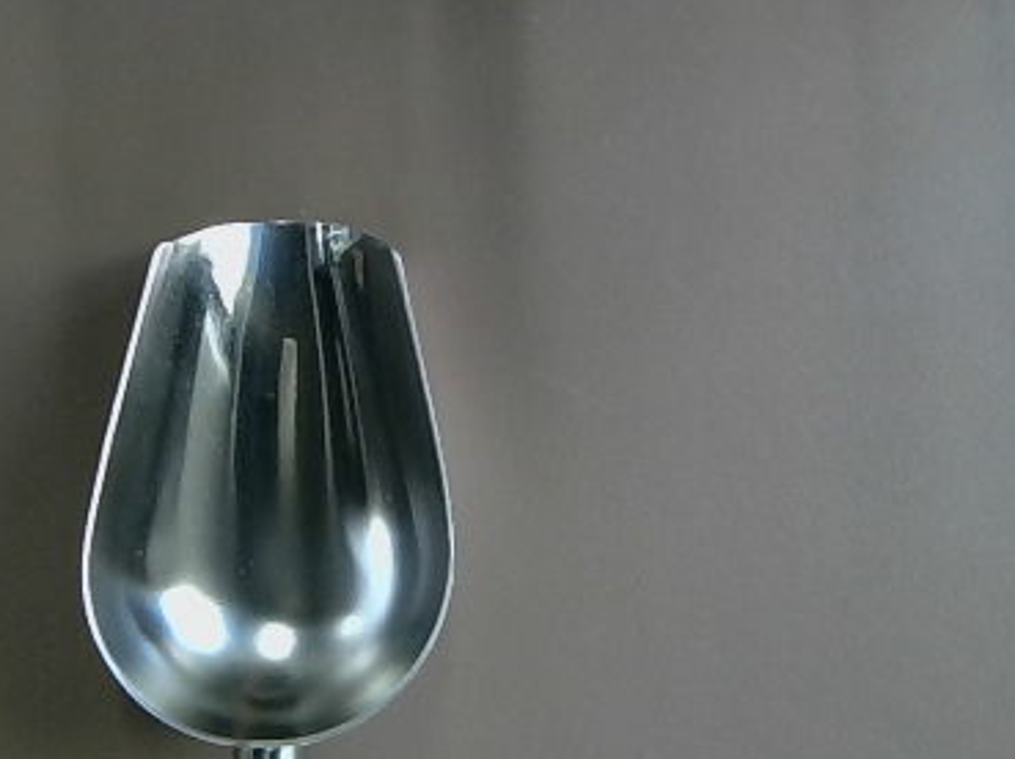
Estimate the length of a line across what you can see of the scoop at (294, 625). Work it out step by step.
Physical span ≈ 9.1 cm
Opposite edges: (89, 625), (441, 625)
Span in the image = 441 - 89 = 352 px
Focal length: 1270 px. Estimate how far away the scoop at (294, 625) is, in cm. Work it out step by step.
Depth = focal length × physical span / span in the image = 1270 × 9.1 / 352 = 32.8 cm
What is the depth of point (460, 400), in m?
0.372
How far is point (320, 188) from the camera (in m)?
0.376
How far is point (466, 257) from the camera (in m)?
0.374
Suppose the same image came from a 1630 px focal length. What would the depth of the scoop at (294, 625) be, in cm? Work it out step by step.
Depth = focal length × physical span / span in the image = 1630 × 9.1 / 352 = 42.1 cm
